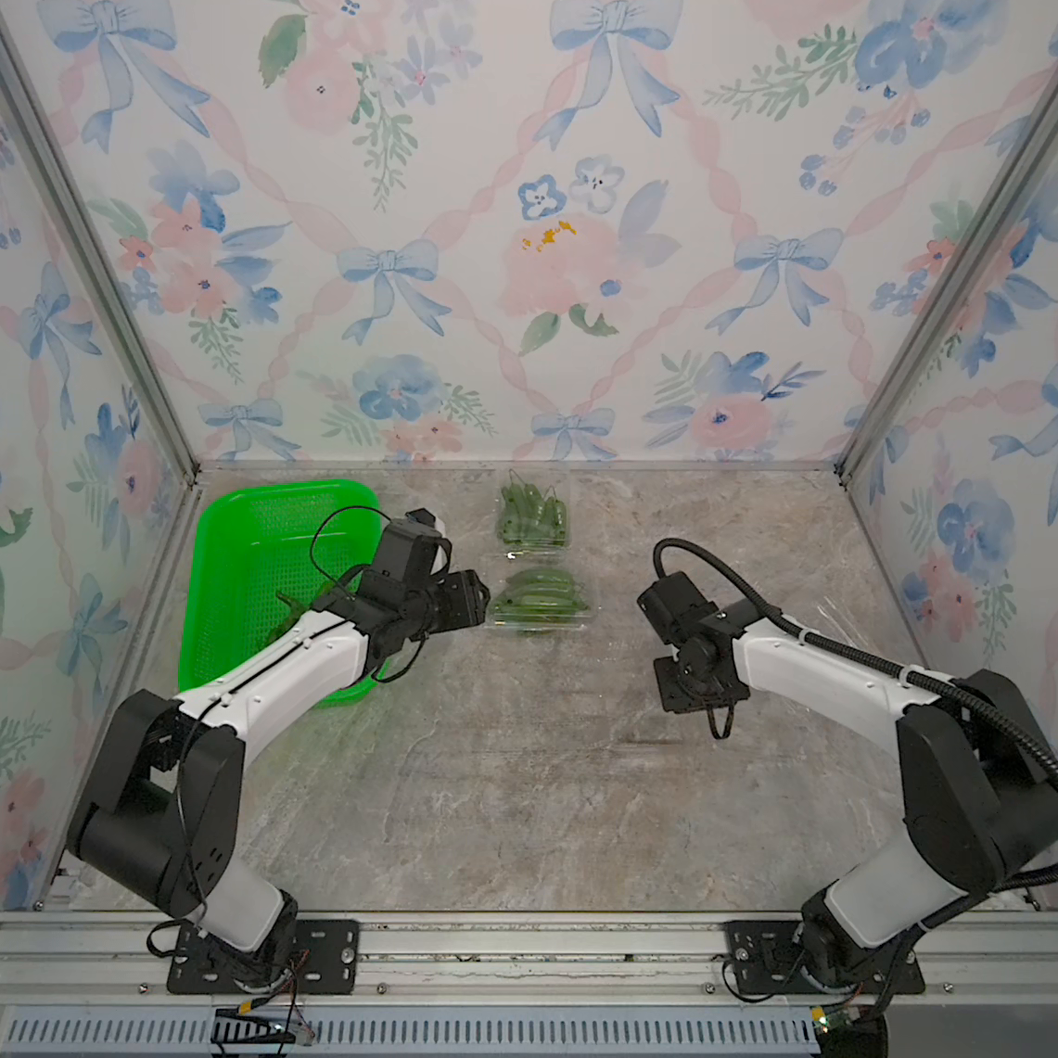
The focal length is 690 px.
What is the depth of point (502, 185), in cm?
89.7
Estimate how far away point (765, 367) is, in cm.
111.0
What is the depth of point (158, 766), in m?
0.504
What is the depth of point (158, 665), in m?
0.991
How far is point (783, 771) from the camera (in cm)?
89.5
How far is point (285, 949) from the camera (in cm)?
68.0
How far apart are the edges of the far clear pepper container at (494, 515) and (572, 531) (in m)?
0.128
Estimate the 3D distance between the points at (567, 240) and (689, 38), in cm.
25.8
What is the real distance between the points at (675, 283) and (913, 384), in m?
0.426
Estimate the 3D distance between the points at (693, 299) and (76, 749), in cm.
107.8
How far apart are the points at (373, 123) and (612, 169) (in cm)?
30.3
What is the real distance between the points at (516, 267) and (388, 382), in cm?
28.5
